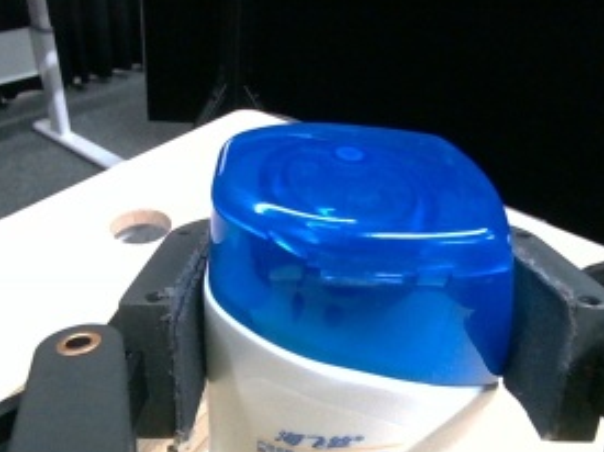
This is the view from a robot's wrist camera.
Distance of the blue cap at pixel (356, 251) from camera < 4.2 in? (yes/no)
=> Yes
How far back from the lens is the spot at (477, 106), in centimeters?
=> ~99.8 cm
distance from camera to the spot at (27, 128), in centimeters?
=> ~174.6 cm
